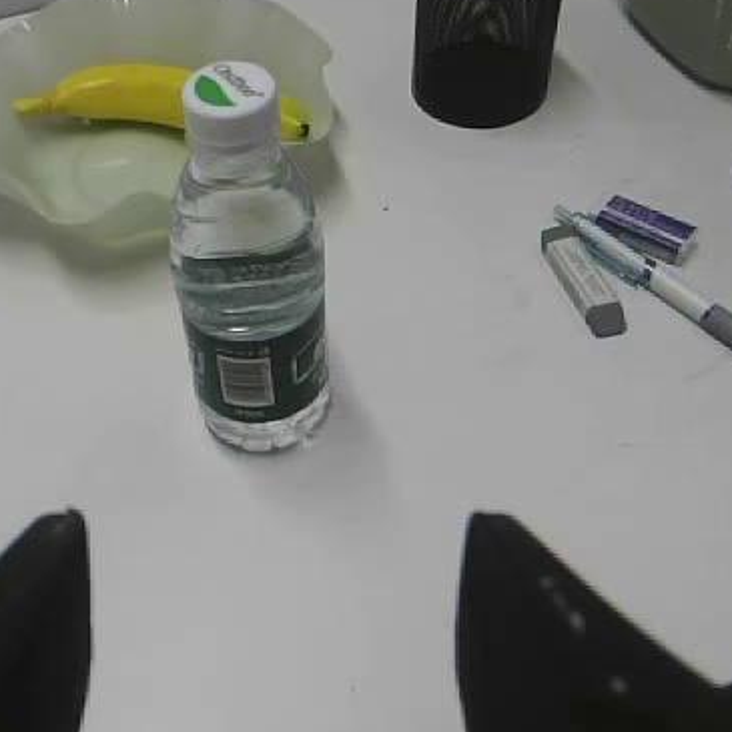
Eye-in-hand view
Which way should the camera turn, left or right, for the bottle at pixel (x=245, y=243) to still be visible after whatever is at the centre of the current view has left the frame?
left

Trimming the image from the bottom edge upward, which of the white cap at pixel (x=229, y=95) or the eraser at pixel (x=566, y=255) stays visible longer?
the white cap

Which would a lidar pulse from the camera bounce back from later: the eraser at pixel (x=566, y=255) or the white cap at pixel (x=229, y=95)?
the eraser

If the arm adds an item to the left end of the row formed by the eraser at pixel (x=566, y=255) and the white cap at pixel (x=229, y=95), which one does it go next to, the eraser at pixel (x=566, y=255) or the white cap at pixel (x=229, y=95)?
the white cap

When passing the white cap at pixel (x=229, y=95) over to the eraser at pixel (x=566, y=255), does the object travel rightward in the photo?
yes

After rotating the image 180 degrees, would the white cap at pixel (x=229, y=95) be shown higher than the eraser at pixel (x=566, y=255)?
no

